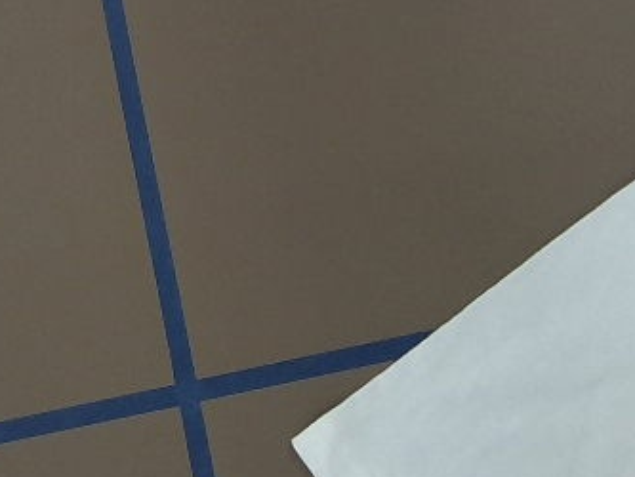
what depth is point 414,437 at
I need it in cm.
approx. 40.9 centimeters
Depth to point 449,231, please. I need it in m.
approx. 0.421 meters
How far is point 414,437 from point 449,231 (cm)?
approx. 9.5 centimeters
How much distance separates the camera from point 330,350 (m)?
approx. 0.415 meters
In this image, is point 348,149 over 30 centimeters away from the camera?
yep
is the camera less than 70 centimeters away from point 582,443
yep
